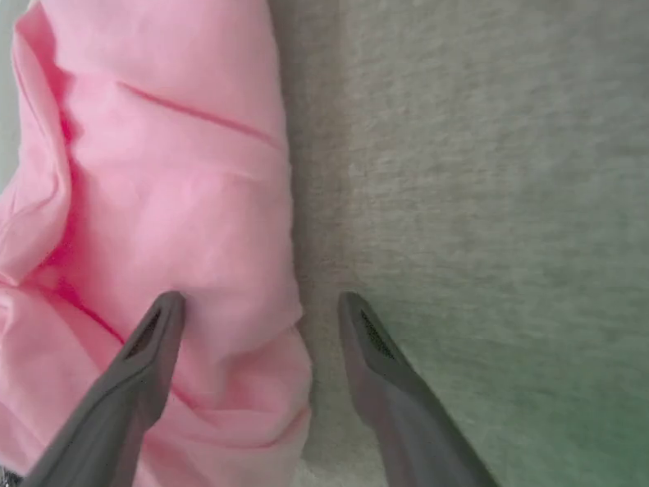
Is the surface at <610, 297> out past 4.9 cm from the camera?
Yes
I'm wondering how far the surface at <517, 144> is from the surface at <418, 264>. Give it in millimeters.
31 mm
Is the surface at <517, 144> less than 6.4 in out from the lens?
Yes
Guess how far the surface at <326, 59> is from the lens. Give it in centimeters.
10.6 cm
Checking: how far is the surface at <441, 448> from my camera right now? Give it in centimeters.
6.7 cm
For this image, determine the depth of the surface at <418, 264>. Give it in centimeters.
9.7 cm
